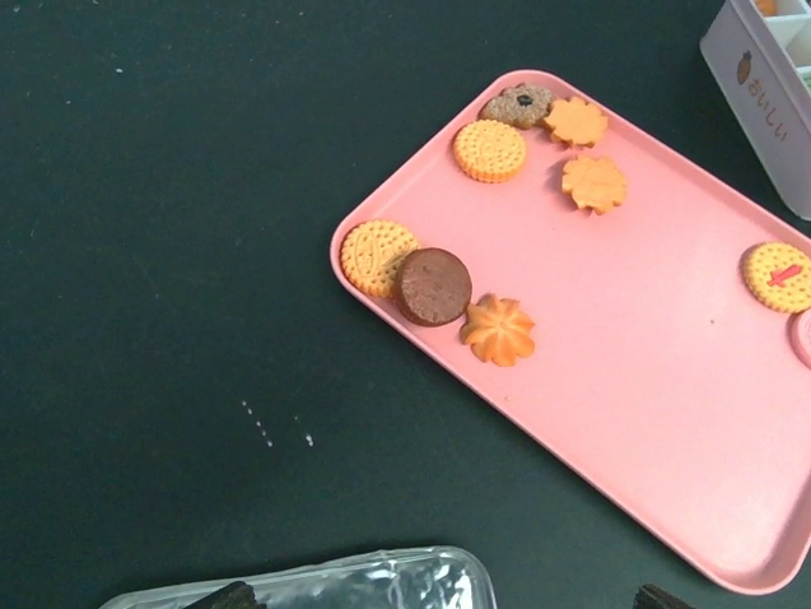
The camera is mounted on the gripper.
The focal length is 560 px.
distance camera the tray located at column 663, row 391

From the lens, the tray located at column 663, row 391 is about 31.7 centimetres away.

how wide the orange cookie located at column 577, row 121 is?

A grasp on the orange cookie located at column 577, row 121 requires a jaw opening of about 3.9 centimetres.

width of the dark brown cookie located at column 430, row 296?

To grasp the dark brown cookie located at column 430, row 296, the gripper must open about 4.3 centimetres.

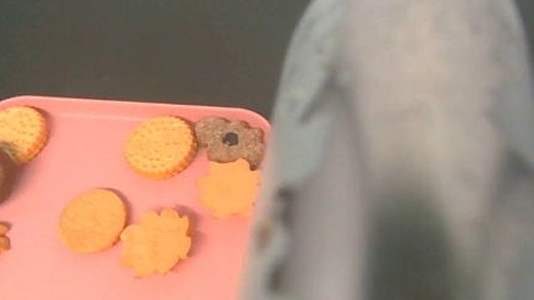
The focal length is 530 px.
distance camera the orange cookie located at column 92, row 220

From the lens, the orange cookie located at column 92, row 220 is about 32.6 centimetres away.

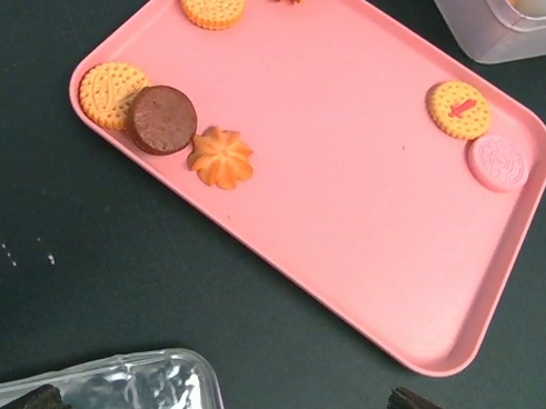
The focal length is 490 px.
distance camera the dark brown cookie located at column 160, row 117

From the lens, the dark brown cookie located at column 160, row 117 is about 30.0 centimetres away.

